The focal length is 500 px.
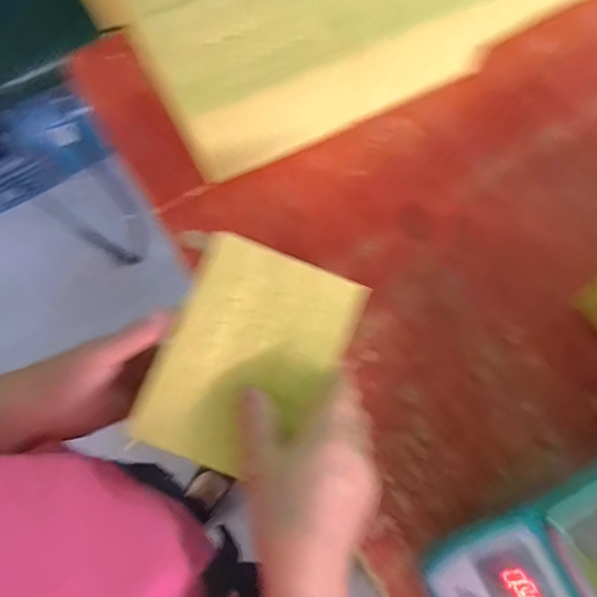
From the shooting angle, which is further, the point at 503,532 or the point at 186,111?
the point at 186,111

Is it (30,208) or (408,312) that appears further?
(30,208)

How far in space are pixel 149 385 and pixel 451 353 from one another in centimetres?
28.1

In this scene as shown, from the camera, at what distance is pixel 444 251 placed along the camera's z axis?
19.46 inches

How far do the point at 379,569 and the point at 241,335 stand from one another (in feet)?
0.783

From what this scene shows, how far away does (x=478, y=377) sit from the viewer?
1.547ft

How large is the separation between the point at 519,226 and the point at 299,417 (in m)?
0.312

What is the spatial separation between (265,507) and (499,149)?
434 millimetres

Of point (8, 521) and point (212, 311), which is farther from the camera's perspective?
point (212, 311)

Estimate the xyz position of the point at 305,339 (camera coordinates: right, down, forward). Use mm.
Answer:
(5, 30, 369)

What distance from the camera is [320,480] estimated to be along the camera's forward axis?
31.3cm

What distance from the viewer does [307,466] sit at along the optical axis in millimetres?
318

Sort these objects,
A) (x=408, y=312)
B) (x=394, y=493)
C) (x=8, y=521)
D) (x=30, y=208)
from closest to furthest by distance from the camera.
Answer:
1. (x=8, y=521)
2. (x=394, y=493)
3. (x=408, y=312)
4. (x=30, y=208)

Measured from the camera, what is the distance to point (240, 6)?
0.452 metres

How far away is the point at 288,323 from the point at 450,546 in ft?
0.718

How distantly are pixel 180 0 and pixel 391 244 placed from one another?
0.298 meters

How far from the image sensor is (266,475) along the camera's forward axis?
1.050ft

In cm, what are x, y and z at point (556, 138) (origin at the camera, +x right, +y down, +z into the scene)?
(28.5, -17.6, 54.7)

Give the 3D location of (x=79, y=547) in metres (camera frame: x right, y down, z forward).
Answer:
(-0.112, 0.128, 0.254)

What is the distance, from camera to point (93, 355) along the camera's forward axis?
356 mm

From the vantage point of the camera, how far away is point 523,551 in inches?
14.19

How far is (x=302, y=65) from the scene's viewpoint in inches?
17.49

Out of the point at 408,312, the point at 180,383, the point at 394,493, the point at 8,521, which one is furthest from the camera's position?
the point at 408,312
